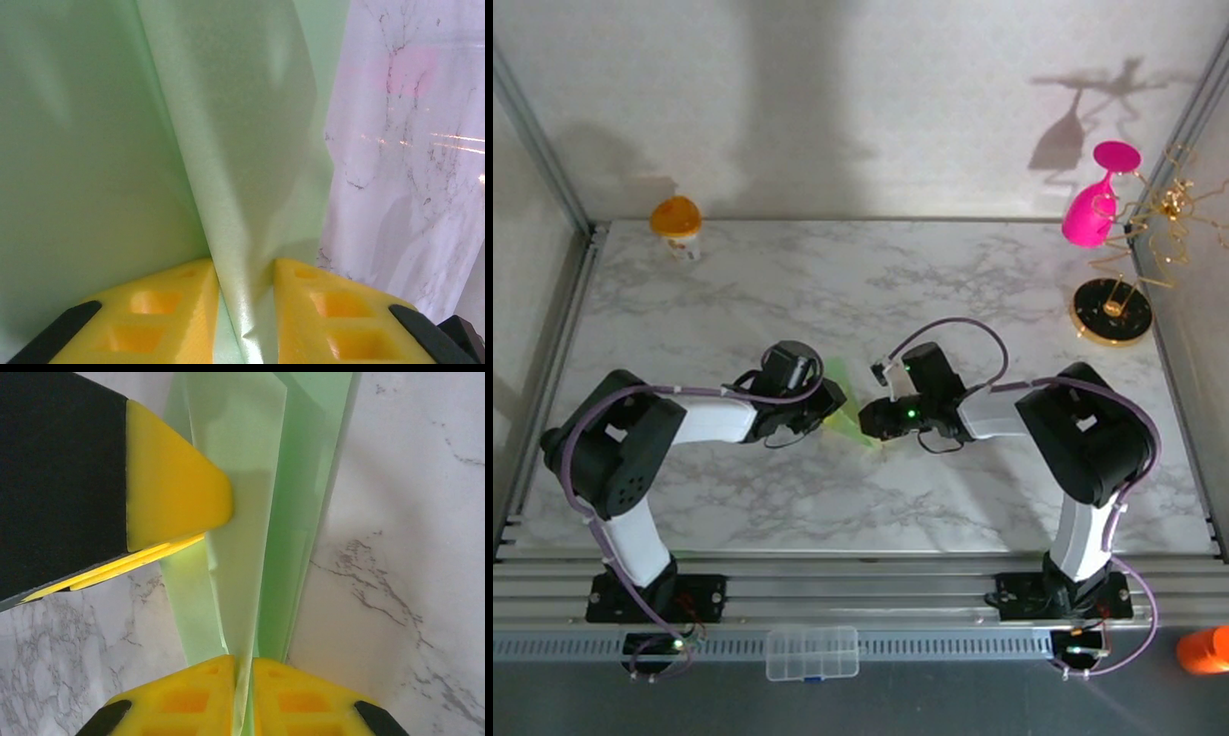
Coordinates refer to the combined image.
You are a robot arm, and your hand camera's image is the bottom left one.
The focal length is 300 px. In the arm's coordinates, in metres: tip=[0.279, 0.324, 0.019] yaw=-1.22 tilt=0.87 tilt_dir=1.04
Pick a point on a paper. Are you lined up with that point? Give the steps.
Paper: at (242, 524)
Spot straight below the gripper: (246, 670)
Error right in the picture ≈ 0.001 m
Error up in the picture ≈ 0.047 m
Picture right, in the arm's axes = (cos(yaw), sin(yaw)) = (cos(-1.22), sin(-1.22)) = (0.344, -0.939)
Picture up, in the arm's axes = (-sin(yaw), cos(yaw)) = (0.939, 0.344)
Move = error right × picture right + error up × picture up = 0.001 × (0.344, -0.939) + 0.047 × (0.939, 0.344) = (0.044, 0.015) m
New position = tip + move = (0.279, 0.324) + (0.044, 0.015) = (0.323, 0.339) m
Distance to move = √(0.044² + 0.015²) = 0.046 m
Lined up (within 0.02 m)? 0.046 ≥ 0.02, so no
